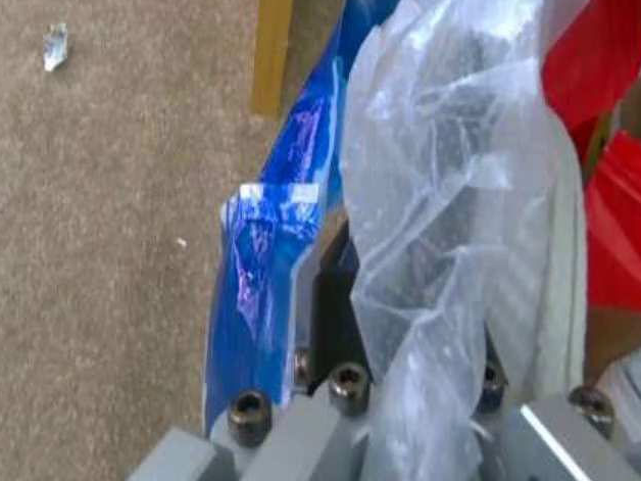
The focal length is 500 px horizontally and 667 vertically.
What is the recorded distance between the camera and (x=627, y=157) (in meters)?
0.093

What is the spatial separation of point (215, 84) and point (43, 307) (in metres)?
0.195

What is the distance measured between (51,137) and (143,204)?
0.085 meters

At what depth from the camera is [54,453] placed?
334 millimetres

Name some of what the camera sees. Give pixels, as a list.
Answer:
- clamped bag (439, 199)

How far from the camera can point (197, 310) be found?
14.99 inches

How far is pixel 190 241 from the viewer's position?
15.62 inches

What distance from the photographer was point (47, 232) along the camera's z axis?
0.380 m

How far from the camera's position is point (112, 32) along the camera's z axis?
17.58 inches

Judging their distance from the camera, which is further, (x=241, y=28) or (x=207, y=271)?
(x=241, y=28)

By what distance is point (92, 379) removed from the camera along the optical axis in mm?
353

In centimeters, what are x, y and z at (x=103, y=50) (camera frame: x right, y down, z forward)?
(-18.6, -12.2, 43.9)

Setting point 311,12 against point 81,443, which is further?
point 311,12

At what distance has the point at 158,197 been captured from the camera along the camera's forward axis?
40.4 cm

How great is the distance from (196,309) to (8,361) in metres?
0.128

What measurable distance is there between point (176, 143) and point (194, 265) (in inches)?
3.29

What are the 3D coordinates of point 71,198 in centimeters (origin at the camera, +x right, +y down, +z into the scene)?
(-19.1, -2.4, 39.1)

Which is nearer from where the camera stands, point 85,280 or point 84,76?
point 85,280
